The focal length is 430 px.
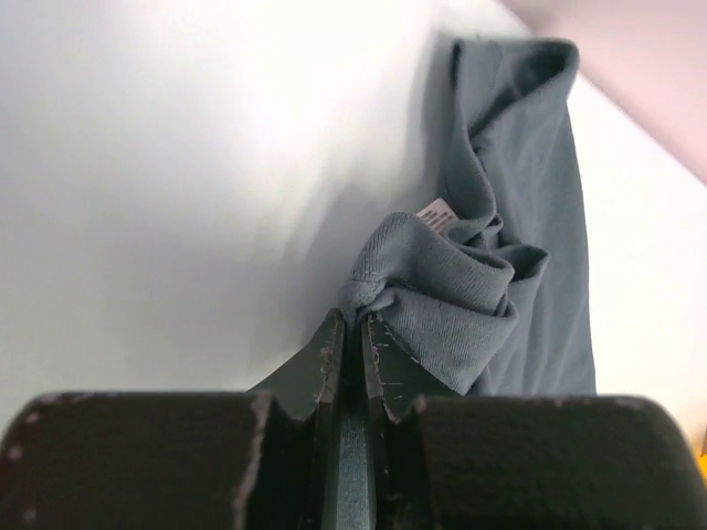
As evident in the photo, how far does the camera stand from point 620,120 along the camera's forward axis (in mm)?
299

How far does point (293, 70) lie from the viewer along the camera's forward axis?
139mm

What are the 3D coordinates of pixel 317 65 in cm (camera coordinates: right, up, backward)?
(-1.3, 6.6, -14.4)

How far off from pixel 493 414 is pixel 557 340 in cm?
23.3

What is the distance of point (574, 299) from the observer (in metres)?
0.247

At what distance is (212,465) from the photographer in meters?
0.031

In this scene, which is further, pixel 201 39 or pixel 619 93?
pixel 619 93

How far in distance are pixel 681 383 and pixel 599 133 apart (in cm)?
37.2

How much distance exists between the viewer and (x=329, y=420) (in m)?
0.071

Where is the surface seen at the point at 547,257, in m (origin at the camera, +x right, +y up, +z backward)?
(0.091, 0.003, -0.206)

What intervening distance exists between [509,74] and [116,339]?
0.196 meters

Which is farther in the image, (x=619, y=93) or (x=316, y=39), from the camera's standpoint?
(x=619, y=93)

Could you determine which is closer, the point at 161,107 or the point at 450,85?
the point at 161,107

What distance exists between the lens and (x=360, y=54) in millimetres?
154

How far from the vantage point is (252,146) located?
0.440 ft

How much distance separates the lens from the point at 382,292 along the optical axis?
0.491 feet

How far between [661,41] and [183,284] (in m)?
0.264

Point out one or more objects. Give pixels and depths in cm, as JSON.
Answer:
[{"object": "grey t-shirt", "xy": [519, 221], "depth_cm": 21.6}, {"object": "small white label", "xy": [440, 215], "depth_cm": 17.9}]
